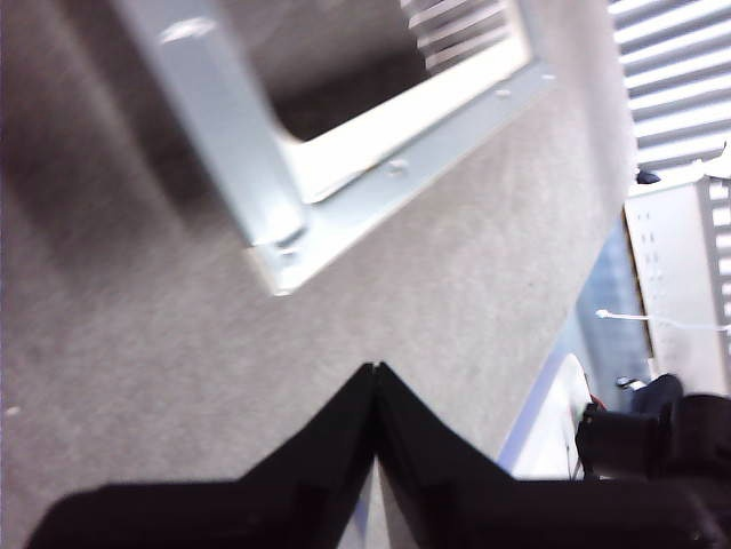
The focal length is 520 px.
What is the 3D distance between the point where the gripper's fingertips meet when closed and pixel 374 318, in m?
0.152

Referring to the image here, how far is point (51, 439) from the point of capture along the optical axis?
0.511 ft

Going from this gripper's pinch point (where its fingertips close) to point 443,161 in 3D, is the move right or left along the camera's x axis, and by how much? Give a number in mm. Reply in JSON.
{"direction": "right", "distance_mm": 32}

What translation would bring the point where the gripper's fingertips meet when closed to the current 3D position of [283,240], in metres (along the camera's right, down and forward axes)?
(-0.031, -0.041, 0.047)

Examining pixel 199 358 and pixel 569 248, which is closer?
pixel 199 358

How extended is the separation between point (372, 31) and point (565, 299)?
31.6cm

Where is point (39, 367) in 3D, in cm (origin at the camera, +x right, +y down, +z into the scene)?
(-9.9, 2.7, 15.5)

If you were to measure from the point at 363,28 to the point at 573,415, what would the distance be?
39.1 cm

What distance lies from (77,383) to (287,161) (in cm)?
9.6

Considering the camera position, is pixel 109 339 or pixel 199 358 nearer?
pixel 109 339

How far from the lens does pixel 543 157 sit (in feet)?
1.519

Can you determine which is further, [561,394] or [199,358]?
[561,394]

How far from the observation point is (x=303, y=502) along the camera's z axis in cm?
6.0

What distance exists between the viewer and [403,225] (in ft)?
0.981

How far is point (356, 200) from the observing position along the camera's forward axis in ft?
0.651

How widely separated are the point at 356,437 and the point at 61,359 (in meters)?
0.113

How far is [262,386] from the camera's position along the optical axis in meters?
0.217

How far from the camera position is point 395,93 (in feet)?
0.979

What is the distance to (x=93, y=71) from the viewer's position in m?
0.172

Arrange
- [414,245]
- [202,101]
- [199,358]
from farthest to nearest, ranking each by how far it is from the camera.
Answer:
[414,245]
[199,358]
[202,101]

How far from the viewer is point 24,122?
6.11 inches

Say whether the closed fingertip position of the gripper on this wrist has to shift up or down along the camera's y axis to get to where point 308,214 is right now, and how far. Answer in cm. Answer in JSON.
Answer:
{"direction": "up", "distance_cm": 5.1}

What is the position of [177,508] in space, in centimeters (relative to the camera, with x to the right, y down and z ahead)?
(-2.0, 2.4, 5.4)

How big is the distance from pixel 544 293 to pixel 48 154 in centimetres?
38.4

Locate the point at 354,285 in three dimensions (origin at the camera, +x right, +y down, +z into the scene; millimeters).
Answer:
(-10, 5, 264)

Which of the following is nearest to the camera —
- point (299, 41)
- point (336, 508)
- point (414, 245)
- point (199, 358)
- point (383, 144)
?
point (336, 508)

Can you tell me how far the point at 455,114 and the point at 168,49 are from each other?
0.499 feet
